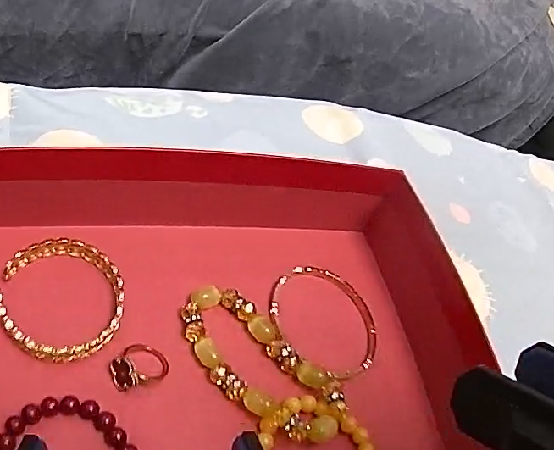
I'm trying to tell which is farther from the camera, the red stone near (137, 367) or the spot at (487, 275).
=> the spot at (487, 275)
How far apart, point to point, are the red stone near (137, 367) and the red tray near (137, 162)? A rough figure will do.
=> 89mm
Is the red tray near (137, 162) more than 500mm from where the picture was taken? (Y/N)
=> N
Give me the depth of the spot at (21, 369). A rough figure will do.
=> 181mm
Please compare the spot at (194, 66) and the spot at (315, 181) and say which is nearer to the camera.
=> the spot at (315, 181)
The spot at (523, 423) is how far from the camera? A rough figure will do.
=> 112mm
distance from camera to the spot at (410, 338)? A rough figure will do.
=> 262mm
